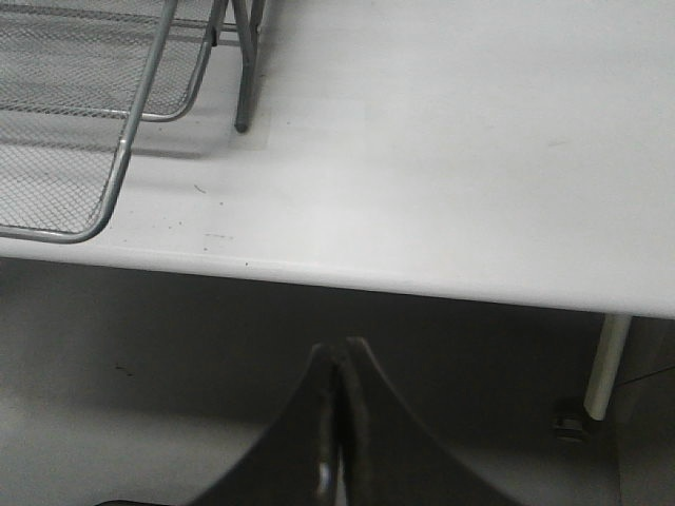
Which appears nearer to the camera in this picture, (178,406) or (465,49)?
(465,49)

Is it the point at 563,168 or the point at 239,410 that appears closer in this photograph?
the point at 563,168

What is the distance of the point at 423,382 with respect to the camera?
1.036 metres

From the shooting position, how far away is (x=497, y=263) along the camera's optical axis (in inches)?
14.16

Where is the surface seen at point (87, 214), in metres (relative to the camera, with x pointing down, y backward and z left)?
(-0.019, -0.380, 0.179)

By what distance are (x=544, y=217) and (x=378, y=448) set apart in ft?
1.107

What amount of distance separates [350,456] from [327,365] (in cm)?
2.0

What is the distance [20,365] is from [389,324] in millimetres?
777

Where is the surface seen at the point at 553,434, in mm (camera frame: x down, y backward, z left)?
(364, -982, -411)

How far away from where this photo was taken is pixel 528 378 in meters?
1.026

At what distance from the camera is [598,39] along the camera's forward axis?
43.9 centimetres

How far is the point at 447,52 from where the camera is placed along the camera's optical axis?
17.17 inches

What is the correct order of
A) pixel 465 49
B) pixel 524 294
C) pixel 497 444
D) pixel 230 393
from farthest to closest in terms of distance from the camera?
pixel 230 393
pixel 497 444
pixel 465 49
pixel 524 294

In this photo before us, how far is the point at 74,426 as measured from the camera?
3.408 ft

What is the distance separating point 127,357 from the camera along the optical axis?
1.089 metres

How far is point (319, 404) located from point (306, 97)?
36.4 cm

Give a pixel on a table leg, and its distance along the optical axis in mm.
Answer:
[611, 364], 928 mm

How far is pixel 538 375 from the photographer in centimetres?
102.7
